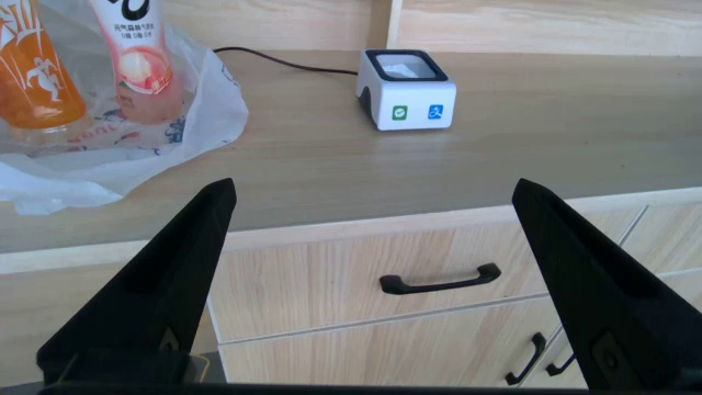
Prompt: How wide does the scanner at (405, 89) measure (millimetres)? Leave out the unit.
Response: 123

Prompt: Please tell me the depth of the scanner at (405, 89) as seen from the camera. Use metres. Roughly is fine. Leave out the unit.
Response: 0.40

